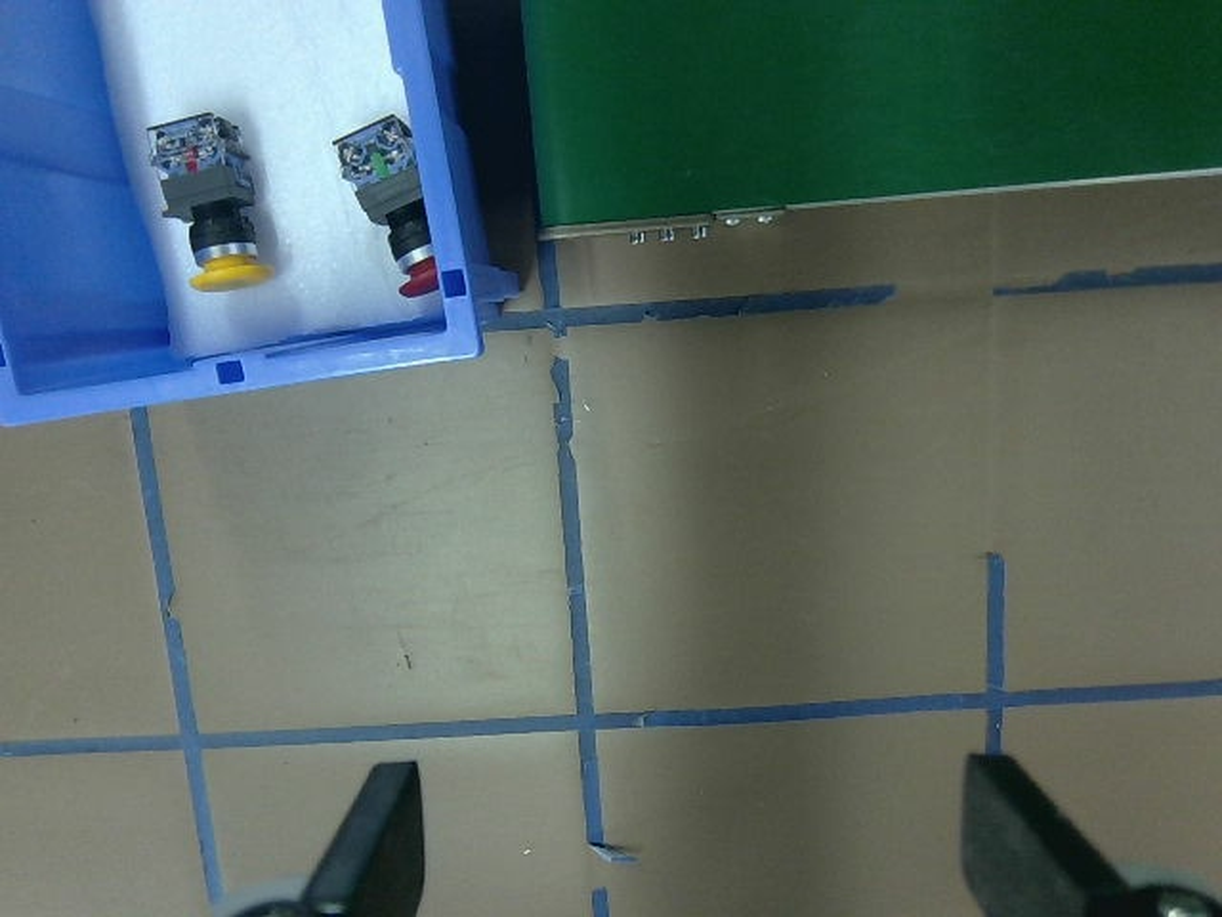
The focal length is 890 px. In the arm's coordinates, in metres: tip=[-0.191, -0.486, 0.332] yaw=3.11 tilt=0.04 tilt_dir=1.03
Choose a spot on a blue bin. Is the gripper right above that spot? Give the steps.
Blue bin: pixel (86, 348)
Where the gripper would land: (652, 476)
Offset right in the picture ≈ -0.258 m
Offset up in the picture ≈ 0.079 m
Picture right, in the arm's axes = (cos(yaw), sin(yaw)) = (cos(3.11), sin(3.11)) = (-1.000, 0.032)
Picture up, in the arm's axes = (-sin(yaw), cos(yaw)) = (-0.032, -1.000)
Move = offset right · picture right + offset up · picture up = -0.258 · (-1.000, 0.032) + 0.079 · (-0.032, -1.000) = (0.255, -0.087) m
Goal = tip + move = (-0.191, -0.486) + (0.255, -0.087) = (0.064, -0.573) m
Distance to move = √(0.255² + (-0.087)²) = 0.269 m
Lined up (within 0.02 m)? 0.269 ≥ 0.02, so no
